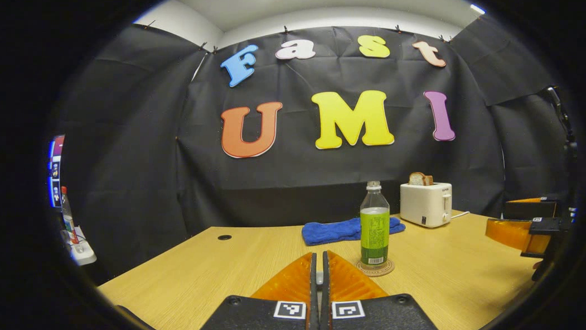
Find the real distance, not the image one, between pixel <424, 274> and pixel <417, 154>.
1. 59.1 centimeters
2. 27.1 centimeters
1
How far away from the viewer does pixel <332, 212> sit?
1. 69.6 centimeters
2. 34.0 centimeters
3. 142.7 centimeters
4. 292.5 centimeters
1
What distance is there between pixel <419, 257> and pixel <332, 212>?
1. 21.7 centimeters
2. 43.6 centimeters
2
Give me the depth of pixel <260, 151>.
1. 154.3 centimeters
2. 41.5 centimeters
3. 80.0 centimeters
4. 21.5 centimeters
3
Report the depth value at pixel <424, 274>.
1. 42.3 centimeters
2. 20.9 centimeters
2
